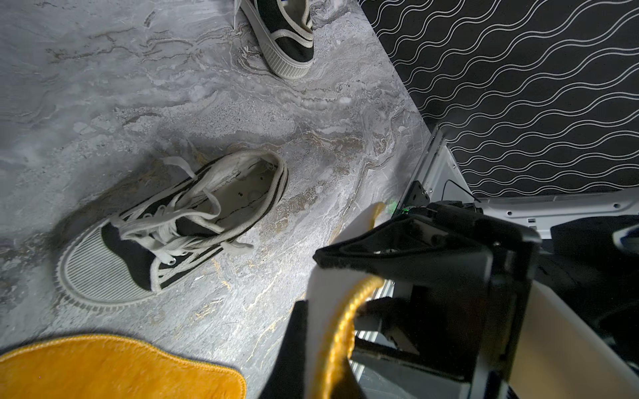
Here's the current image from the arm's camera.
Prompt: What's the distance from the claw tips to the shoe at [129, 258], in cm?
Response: Around 20.9 centimeters.

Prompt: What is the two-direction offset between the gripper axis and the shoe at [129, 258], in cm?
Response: Left 17.4 centimeters, down 6.2 centimeters.

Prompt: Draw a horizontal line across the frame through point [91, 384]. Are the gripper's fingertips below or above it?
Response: Above.

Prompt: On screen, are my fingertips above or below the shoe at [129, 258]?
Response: Below.

